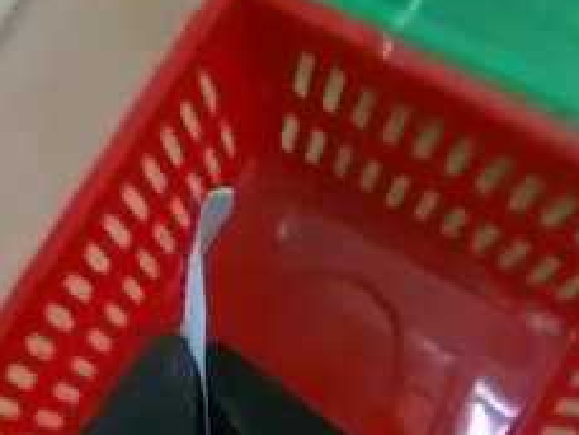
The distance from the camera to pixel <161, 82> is 155 mm.
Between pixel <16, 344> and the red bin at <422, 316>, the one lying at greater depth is the red bin at <422, 316>.
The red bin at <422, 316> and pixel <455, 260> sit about 15 mm from each other.
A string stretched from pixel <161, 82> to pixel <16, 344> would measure 57 mm.
